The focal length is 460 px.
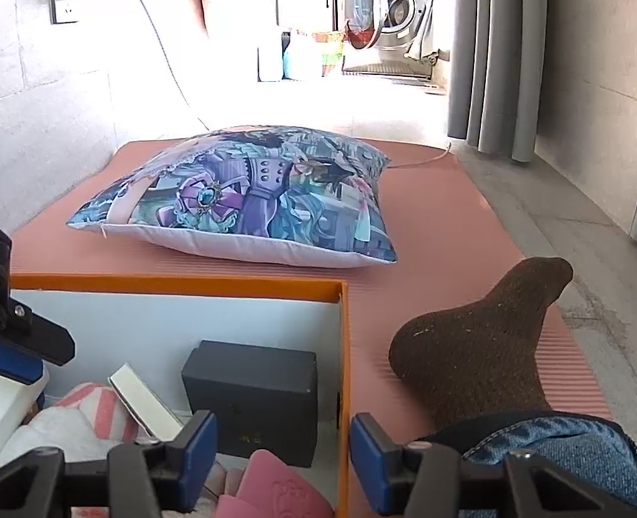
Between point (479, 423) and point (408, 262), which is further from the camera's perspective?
point (408, 262)

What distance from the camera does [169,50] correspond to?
1.23 metres

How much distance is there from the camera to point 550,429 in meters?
0.18

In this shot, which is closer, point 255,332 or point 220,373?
point 220,373

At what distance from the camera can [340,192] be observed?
1.540ft

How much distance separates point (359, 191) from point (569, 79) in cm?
70.9

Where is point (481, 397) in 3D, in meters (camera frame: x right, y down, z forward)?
(0.098, 0.079, 0.259)

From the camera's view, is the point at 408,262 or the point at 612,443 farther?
the point at 408,262

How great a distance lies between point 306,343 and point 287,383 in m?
0.04

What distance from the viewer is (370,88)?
213.9cm

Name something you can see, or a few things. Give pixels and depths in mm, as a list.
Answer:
- wall socket (64, 3): 689 mm

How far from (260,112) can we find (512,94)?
0.90 m

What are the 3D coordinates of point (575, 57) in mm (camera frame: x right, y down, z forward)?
(545, -439, 820)

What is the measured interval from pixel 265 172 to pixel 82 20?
64.0 centimetres

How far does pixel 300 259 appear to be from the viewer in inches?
18.70

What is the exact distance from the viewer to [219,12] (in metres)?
1.42

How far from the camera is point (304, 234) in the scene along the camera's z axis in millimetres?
449

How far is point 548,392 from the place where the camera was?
345 millimetres
